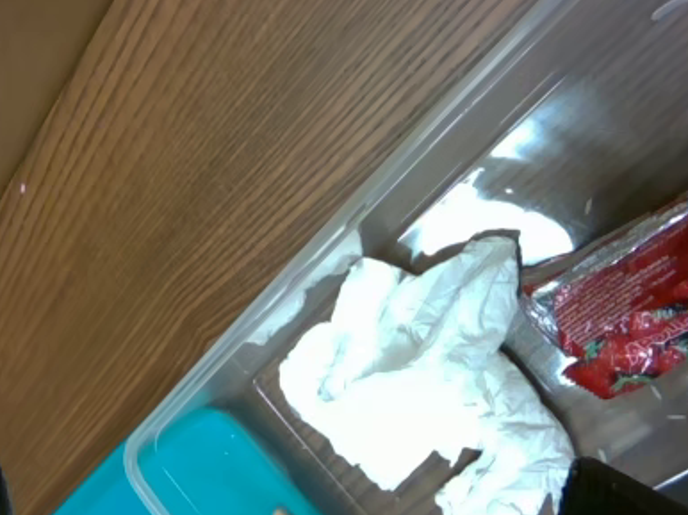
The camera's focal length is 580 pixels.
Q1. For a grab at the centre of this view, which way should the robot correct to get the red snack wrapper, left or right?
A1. Right

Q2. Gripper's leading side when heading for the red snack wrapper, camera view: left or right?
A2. Right

